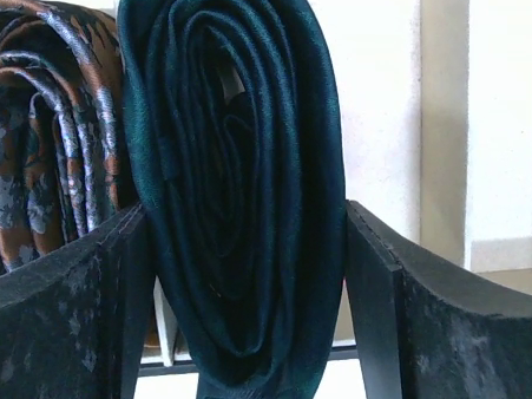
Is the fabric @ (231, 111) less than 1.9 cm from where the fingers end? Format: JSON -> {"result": false}
